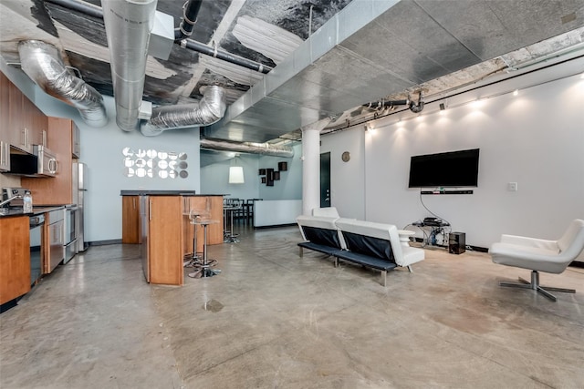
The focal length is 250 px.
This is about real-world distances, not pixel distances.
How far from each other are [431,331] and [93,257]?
17.8 feet

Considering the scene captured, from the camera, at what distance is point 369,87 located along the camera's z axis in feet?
12.2

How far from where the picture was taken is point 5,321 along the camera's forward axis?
2307mm

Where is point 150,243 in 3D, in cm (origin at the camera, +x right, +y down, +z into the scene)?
(-183, 63, 323)

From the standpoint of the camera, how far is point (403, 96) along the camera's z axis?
18.6 ft

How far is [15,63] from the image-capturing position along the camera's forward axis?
3.88 m

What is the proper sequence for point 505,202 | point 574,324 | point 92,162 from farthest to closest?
point 92,162, point 505,202, point 574,324

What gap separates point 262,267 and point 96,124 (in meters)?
4.76

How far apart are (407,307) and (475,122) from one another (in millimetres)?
4365

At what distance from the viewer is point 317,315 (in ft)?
7.90

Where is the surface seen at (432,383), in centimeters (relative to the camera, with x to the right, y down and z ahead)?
(87, 116, 154)

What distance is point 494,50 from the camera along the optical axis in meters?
2.71

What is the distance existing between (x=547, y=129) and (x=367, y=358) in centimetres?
495

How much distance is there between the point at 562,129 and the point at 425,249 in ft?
9.80

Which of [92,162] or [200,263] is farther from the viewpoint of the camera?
[92,162]

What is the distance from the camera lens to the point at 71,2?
2.57 m

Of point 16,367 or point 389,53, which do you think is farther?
point 389,53

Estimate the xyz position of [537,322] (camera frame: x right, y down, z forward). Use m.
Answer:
(2.24, 1.17, 2.29)

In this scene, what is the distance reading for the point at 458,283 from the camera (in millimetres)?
3266

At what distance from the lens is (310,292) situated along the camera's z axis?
117 inches

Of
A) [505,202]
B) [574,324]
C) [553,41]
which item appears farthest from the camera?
[505,202]

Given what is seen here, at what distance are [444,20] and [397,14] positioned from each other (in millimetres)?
455

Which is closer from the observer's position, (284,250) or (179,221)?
(179,221)
